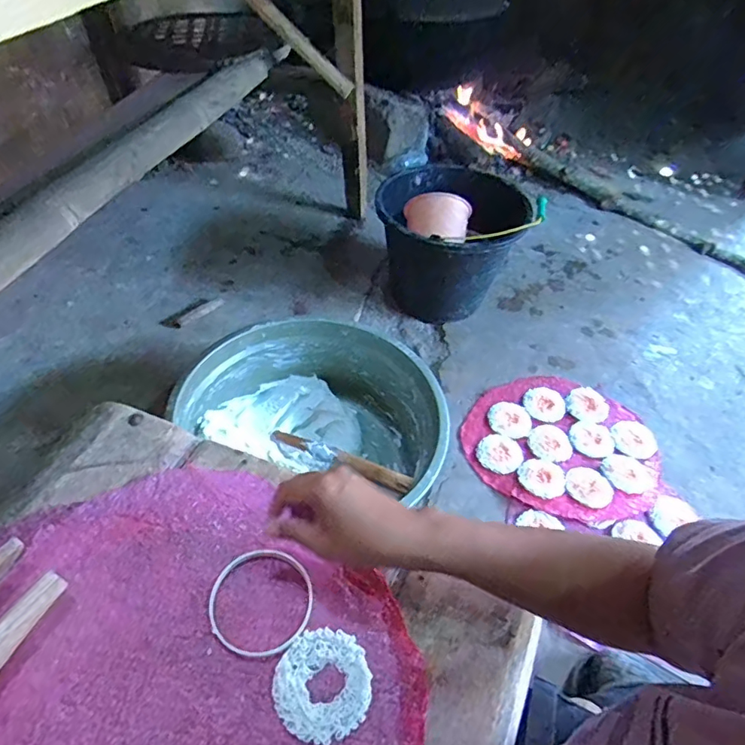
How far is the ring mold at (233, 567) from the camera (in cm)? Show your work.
Edges: (260, 549), (260, 659)
Real size ≈ 9.8 cm
Size in the image = 659 - 549 = 110 px
Focal length ≈ 530 px
Depth = focal length × real size / size in the image = 530 × 9.8 / 110 = 47.2 cm
